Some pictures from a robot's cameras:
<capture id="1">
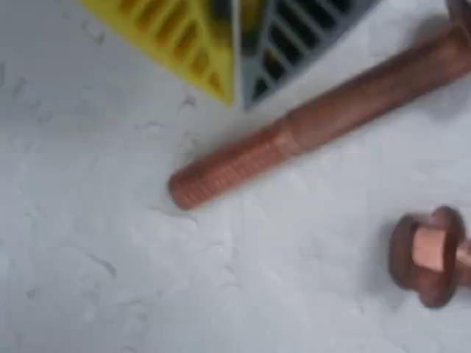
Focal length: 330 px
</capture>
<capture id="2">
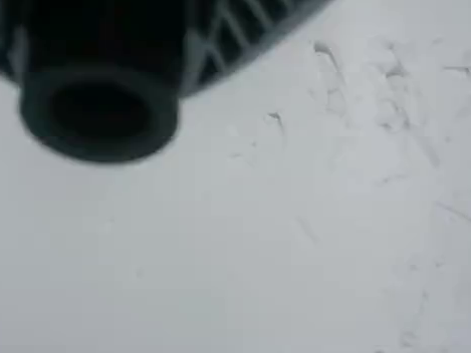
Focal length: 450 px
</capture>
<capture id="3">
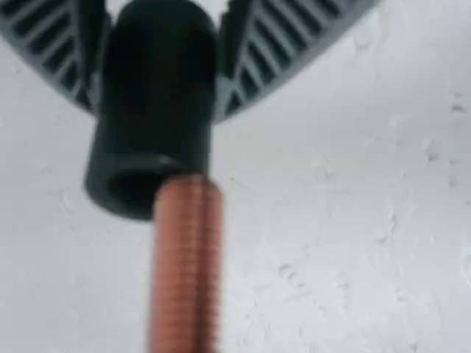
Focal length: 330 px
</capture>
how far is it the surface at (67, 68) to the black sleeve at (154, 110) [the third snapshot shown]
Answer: 19mm
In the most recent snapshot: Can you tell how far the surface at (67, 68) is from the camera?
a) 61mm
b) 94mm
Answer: a) 61mm
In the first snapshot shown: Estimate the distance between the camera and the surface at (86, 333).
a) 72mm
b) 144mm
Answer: b) 144mm
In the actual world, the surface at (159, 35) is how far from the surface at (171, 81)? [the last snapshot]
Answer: 9mm
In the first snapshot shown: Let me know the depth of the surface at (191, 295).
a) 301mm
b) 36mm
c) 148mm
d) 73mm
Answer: c) 148mm
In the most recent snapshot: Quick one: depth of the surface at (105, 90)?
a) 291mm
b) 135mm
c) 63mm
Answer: c) 63mm
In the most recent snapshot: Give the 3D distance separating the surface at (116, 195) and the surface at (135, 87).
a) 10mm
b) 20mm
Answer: b) 20mm
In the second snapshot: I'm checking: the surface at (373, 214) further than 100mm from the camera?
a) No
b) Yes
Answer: b) Yes
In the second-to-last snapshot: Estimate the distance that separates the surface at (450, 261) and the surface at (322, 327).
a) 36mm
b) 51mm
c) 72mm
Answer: c) 72mm
